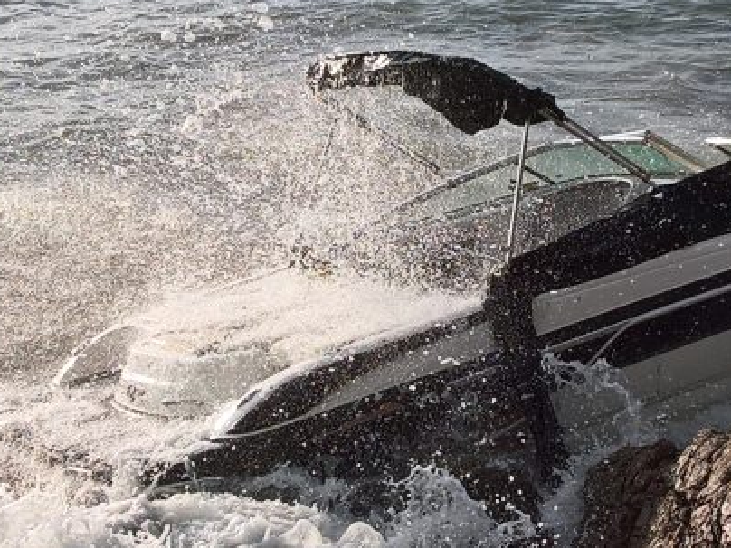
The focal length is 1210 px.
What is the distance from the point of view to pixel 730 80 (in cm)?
1395

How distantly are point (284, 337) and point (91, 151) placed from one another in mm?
6780

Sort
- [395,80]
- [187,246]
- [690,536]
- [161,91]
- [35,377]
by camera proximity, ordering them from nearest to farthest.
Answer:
1. [690,536]
2. [395,80]
3. [35,377]
4. [187,246]
5. [161,91]

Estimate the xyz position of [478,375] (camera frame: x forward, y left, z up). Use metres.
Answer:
(6.05, -0.57, -0.51)

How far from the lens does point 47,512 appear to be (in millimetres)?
5503

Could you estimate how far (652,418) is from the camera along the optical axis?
6646 millimetres

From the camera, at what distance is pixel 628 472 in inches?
225

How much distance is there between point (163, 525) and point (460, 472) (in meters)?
1.46

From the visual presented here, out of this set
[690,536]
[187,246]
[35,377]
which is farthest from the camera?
[187,246]

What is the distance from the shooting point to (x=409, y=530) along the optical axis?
565cm

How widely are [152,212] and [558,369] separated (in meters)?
5.62

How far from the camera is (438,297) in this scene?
253 inches

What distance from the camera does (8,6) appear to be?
16.9m

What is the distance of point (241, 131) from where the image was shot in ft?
42.4

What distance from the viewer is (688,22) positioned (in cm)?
1565

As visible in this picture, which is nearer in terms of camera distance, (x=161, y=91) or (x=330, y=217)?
(x=330, y=217)

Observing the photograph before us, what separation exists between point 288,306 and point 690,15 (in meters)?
10.9

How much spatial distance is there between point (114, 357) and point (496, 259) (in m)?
2.21

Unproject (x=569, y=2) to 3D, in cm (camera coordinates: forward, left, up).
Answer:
(1649, -280, 373)

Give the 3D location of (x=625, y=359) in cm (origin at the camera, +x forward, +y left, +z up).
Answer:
(638, -139, -46)

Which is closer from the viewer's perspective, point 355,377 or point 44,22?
point 355,377

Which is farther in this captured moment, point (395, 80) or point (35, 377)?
point (35, 377)

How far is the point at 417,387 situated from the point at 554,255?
1.02m
